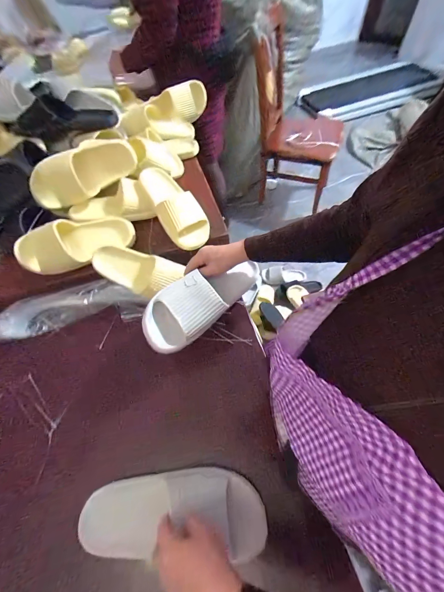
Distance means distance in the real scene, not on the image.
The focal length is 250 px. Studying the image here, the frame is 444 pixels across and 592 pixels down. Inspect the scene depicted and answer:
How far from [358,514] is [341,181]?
7.374 ft

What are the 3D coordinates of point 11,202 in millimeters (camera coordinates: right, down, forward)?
(-491, -218, 583)

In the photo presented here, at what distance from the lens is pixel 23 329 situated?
0.568m

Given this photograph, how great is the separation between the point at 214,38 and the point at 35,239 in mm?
1114

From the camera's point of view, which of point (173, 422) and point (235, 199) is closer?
point (173, 422)

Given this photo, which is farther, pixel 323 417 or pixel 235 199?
pixel 235 199

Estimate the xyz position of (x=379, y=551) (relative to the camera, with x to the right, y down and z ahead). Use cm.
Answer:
(10.6, 17.2, 16.8)

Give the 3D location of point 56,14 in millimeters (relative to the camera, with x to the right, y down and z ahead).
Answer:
(-916, -1561, 1385)

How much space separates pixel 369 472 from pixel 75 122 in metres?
0.893

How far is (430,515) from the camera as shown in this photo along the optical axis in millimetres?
142

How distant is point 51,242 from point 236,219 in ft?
4.632

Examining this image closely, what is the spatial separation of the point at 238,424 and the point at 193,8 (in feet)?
4.158

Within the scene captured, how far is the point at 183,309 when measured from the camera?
0.452 metres

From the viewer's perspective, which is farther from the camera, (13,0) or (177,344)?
(13,0)

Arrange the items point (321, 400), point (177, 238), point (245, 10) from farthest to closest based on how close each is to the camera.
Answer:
point (245, 10) > point (177, 238) > point (321, 400)

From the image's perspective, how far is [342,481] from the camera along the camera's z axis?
19.4 centimetres

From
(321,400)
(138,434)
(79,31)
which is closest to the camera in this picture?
(321,400)

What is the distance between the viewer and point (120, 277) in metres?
0.561

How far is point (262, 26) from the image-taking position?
1.146 meters

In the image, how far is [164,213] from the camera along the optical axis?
0.560 metres

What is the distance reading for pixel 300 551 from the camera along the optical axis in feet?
1.187

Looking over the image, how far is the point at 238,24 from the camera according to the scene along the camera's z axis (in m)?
1.142

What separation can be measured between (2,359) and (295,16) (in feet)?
9.049
